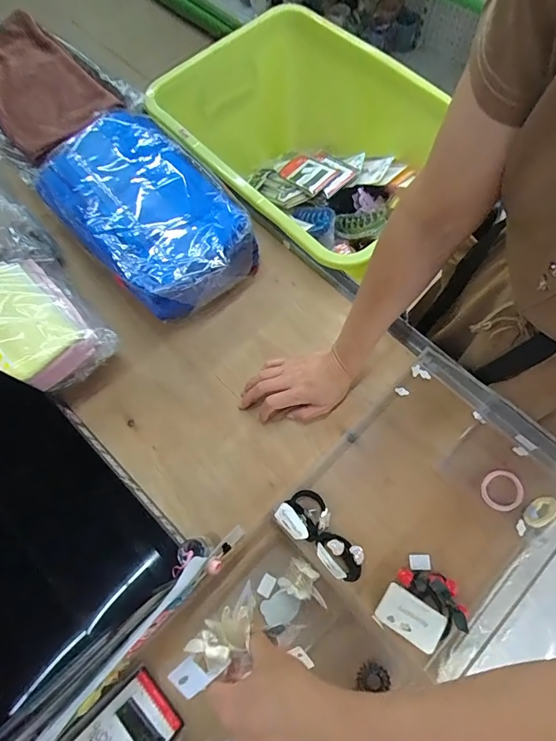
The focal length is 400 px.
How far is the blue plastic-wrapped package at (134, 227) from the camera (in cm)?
61.9
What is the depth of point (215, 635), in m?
0.349
